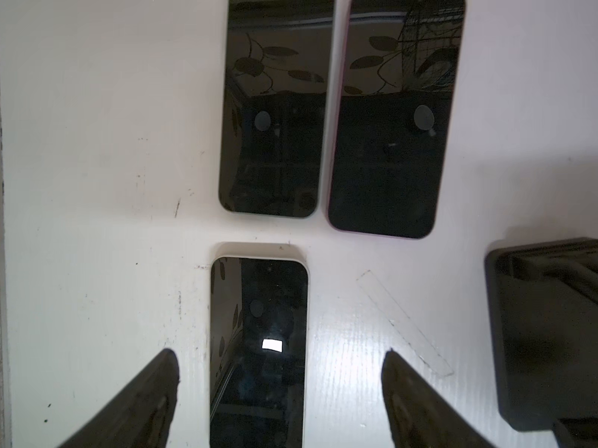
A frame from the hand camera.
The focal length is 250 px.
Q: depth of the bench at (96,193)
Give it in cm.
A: 18.0 centimeters.
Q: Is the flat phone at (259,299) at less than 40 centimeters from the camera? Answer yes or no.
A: Yes.
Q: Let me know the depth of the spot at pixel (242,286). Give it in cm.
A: 17.8 centimeters.
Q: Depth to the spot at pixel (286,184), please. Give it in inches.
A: 6.8 inches.
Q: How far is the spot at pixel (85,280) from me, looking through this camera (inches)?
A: 7.3 inches.
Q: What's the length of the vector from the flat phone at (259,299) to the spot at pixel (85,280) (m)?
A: 0.140 meters.
